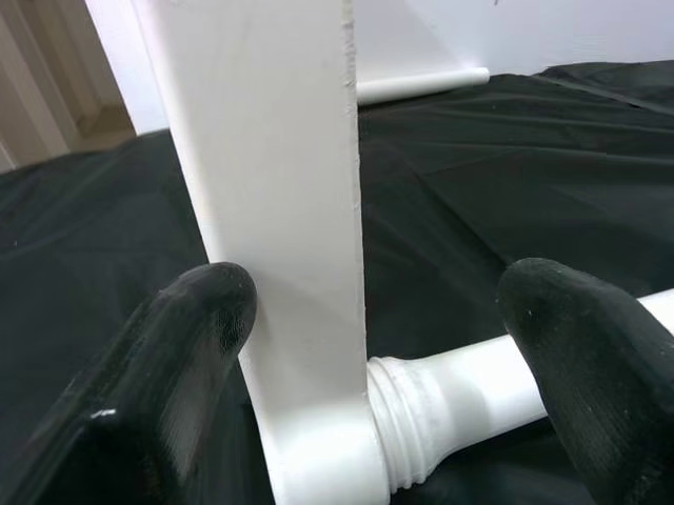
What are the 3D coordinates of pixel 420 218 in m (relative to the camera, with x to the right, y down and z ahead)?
(0.063, -0.027, 0.337)

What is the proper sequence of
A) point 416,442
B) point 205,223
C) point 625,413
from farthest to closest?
point 416,442, point 205,223, point 625,413

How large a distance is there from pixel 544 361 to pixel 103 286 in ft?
1.067

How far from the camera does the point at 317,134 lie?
0.289 ft

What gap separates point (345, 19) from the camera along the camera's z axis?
80mm

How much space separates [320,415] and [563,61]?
71.0 centimetres

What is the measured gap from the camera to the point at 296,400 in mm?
121

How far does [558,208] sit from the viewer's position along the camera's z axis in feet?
1.065

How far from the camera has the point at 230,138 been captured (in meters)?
0.086

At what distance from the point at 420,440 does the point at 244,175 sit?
0.327 ft

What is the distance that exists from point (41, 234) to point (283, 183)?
0.400 meters

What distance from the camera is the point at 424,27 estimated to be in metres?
0.571

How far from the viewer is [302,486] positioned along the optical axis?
0.402 ft

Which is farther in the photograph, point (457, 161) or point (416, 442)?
point (457, 161)

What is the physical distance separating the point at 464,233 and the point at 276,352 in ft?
0.763

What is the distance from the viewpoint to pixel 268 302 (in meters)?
0.102

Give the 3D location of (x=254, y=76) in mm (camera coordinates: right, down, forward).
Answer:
(-16, -33, 81)

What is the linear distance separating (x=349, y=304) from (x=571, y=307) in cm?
5.1

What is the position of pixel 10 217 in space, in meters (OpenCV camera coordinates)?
(-0.326, -0.034, 0.417)

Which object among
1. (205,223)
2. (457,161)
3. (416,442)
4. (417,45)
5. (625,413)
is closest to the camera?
(625,413)

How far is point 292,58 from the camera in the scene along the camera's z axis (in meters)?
0.081

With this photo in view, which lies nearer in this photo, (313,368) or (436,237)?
(313,368)

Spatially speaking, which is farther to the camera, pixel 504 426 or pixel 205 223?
pixel 504 426
